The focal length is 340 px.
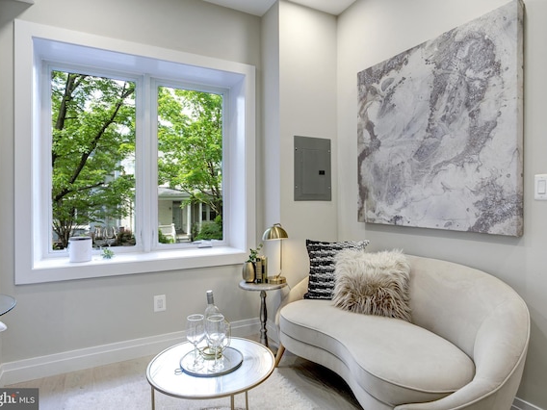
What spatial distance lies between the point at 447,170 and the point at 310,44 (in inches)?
65.8

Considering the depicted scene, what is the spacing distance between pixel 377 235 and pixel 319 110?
121 cm

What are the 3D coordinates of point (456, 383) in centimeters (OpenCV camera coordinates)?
(76, 74, 139)

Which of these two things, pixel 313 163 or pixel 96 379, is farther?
pixel 313 163

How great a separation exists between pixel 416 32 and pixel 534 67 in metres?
0.88

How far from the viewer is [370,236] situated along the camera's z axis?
108 inches

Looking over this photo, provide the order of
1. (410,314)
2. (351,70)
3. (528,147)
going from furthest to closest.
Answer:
(351,70)
(410,314)
(528,147)

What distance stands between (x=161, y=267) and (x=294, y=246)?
109 cm

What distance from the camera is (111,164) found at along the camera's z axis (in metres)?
2.85

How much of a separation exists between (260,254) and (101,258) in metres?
1.28

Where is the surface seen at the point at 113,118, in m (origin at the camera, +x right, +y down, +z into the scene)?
(-1.34, -0.72, 2.85)

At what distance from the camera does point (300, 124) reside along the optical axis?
2.90 metres

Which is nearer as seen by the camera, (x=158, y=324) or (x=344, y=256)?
(x=344, y=256)

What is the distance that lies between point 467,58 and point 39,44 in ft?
9.23

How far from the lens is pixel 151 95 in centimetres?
297

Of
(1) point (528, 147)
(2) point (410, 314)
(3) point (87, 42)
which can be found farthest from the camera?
(3) point (87, 42)

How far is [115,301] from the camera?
2.54 metres

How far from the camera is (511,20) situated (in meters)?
1.74

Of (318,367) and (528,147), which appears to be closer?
(528,147)

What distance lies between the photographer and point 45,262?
249 centimetres

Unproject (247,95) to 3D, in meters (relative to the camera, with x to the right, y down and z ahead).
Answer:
(-0.23, -0.97, 3.01)

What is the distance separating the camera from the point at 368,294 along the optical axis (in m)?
2.08

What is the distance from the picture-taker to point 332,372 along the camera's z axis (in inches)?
91.0
